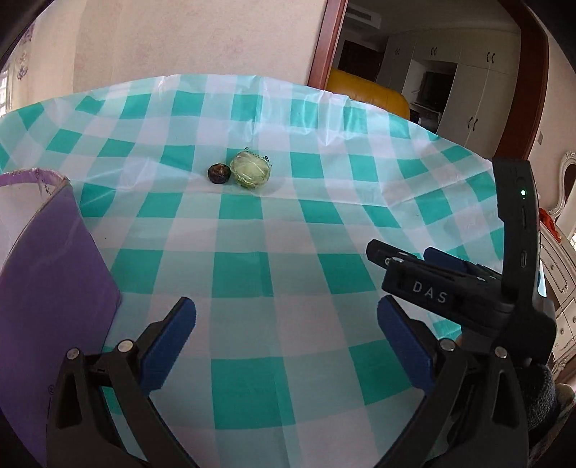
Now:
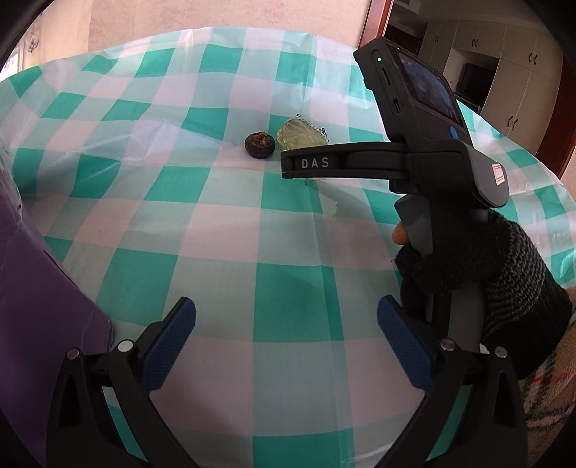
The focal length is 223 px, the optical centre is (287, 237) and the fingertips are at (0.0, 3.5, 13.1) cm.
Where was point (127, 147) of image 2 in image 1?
[120, 178]
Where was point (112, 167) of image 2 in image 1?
[109, 193]
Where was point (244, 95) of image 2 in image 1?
[206, 134]
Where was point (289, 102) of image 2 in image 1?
[242, 136]
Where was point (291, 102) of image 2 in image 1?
[244, 136]
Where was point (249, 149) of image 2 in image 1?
[211, 177]
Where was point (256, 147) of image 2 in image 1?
[216, 175]
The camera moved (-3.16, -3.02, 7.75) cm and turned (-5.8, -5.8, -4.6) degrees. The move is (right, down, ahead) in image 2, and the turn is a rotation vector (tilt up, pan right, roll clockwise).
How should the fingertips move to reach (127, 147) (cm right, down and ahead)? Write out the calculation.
Match in image 1: (120, 178)
Lens distortion: too large to triangulate
Depth ~ 19.0 cm
Right of the camera ~ -18.2 cm
Down from the camera ~ -10.2 cm
From the fingertips = (right, down, depth) - fingertips = (-18.2, -10.2, 19.0) - (0.0, 3.5, 13.1) = (-18.2, -13.7, 5.9) cm
Would the fingertips close on that exact spot? no
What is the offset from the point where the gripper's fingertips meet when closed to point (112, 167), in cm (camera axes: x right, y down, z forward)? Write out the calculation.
Match in image 1: (109, 193)
Lens distortion: too large to triangulate
Depth ~ 18.6 cm
Right of the camera ~ -20.0 cm
Down from the camera ~ -8.0 cm
From the fingertips = (right, down, depth) - fingertips = (-20.0, -8.0, 18.6) - (0.0, 3.5, 13.1) = (-20.0, -11.5, 5.5) cm
Would the fingertips close on that exact spot? no
